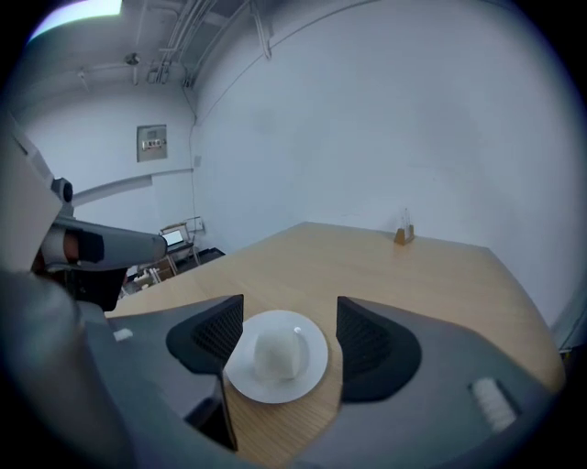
The image puts the small white cup located at (272, 354) at a depth of 184 mm.
The spot at (180, 190) appears at a camera distance of 1588 mm.
From the lens, the spot at (372, 273) is about 339 mm away.
Of the spot at (286, 280) and the spot at (359, 208), the camera is farther from the spot at (359, 208).
In the depth comparison of the spot at (265, 356) and the spot at (225, 147), the closer one is the spot at (265, 356).
